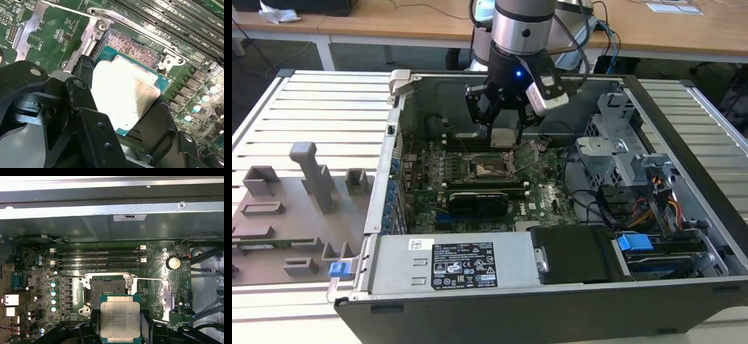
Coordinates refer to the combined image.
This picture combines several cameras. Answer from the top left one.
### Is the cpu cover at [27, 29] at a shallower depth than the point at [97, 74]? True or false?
false

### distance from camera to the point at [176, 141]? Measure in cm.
The estimated depth of the point at [176, 141] from the camera is 11.4 centimetres.

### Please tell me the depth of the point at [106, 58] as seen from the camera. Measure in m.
Relative to the camera, the point at [106, 58] sits at a depth of 0.135 metres.

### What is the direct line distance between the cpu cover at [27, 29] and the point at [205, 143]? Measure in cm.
As the crow flies, the cpu cover at [27, 29] to the point at [205, 143] is 23.6 centimetres.

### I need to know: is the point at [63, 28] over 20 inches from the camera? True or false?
false

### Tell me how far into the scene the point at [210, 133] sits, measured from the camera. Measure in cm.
The point at [210, 133] sits 27.9 centimetres from the camera.

